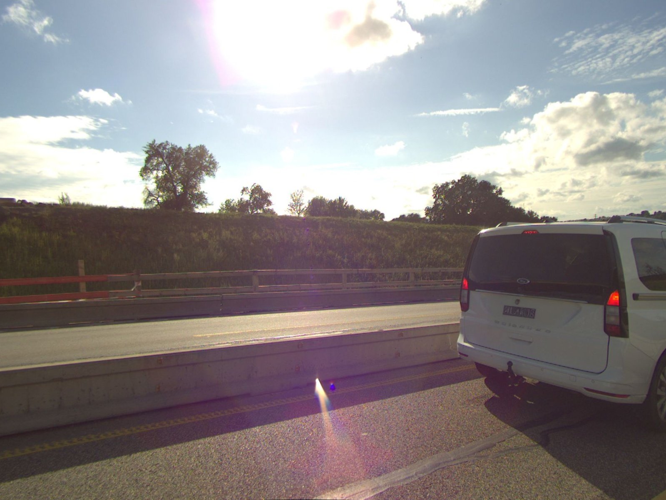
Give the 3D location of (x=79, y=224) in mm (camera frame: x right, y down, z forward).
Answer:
(-26018, -2476, 40734)

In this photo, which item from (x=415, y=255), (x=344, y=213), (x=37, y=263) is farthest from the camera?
(x=344, y=213)

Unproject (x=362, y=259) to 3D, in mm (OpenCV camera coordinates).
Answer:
(3852, 1216, 53504)

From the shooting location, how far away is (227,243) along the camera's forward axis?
4671 cm

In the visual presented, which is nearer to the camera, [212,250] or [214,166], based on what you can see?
[212,250]

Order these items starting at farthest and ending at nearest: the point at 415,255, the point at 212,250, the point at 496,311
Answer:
the point at 415,255
the point at 212,250
the point at 496,311

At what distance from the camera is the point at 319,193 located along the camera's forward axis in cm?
7840

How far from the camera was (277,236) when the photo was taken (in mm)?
51649

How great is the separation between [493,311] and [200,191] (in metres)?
72.9

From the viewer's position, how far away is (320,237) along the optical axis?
54214 mm

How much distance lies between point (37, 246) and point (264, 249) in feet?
73.4

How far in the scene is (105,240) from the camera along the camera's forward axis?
3944 cm

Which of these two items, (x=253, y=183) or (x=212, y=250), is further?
(x=253, y=183)

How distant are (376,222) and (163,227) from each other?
3413 cm

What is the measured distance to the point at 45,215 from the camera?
39.8 m

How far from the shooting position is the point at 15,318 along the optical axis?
858 cm

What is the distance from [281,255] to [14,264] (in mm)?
25757

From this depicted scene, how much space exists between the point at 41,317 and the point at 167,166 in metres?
60.8

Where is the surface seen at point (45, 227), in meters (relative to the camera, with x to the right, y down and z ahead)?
(-28.01, -2.10, 38.49)

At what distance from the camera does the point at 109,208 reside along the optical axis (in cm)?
4463

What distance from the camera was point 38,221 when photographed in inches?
1536

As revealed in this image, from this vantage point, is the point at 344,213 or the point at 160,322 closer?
the point at 160,322

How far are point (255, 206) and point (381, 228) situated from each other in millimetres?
20298
